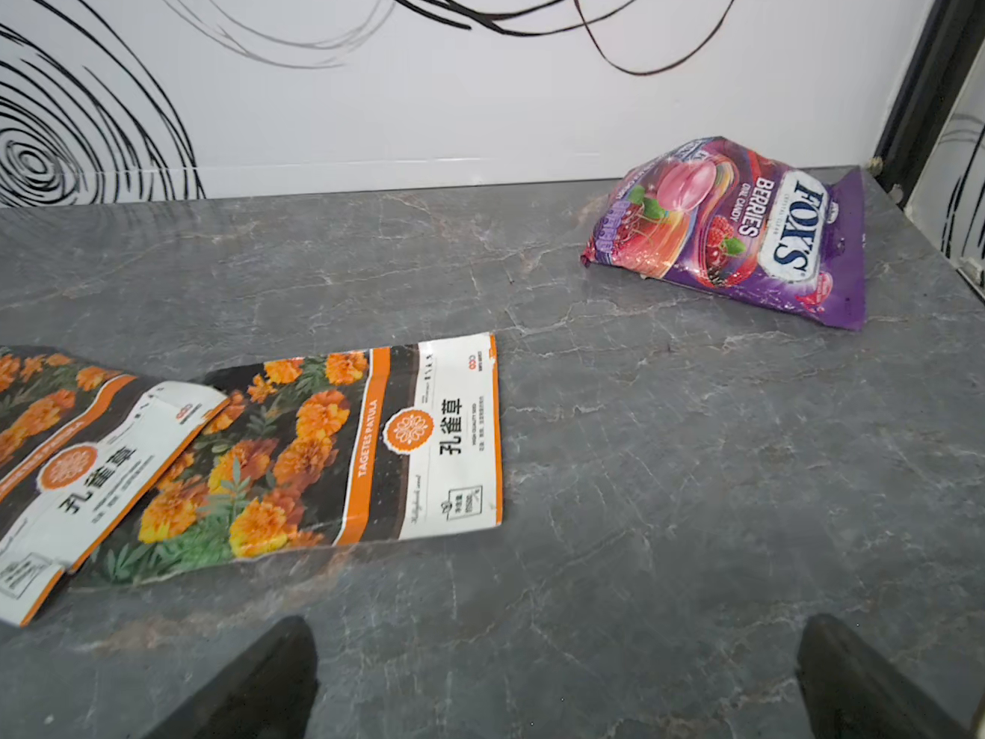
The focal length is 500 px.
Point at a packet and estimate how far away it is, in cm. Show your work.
Position in the image: (722, 221)
Endpoints: (615, 190), (863, 252)
Apparent span = √((863 - 615)² + (252 - 190)²) = 256 px
Real span ≈ 15.7 cm
Depth = focal length × real span / apparent span = 500 × 15.7 / 256 = 30.7 cm
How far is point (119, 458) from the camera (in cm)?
24.0
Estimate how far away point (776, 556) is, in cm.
20.2
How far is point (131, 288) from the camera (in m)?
0.34
